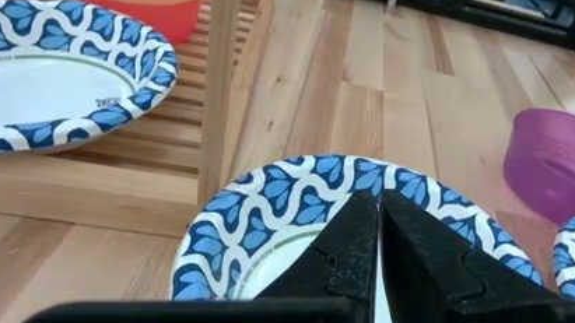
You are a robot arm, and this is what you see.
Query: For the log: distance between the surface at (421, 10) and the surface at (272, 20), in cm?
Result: 28.9 cm
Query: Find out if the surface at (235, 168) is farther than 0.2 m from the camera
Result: yes
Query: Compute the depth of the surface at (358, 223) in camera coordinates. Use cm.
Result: 8.4 cm
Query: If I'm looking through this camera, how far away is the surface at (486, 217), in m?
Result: 0.251 m
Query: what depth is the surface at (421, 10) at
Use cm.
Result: 70.7 cm
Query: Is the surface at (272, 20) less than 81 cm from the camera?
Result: yes
